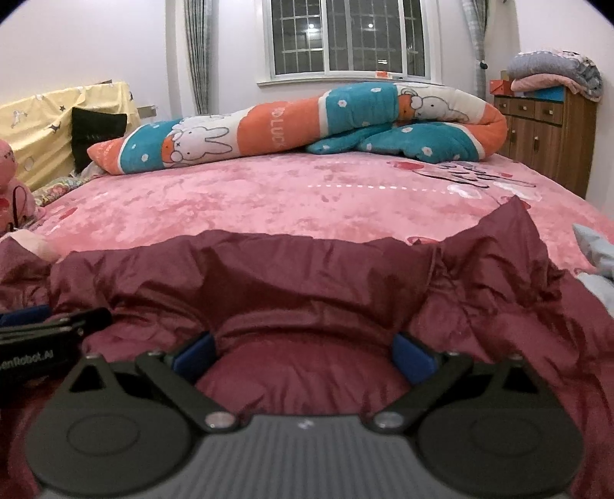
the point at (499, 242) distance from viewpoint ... 12.8 centimetres
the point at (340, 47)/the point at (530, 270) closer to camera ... The point at (530, 270)
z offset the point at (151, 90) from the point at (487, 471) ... 152.0 centimetres
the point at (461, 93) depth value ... 57.3 centimetres
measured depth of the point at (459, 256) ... 13.7 centimetres
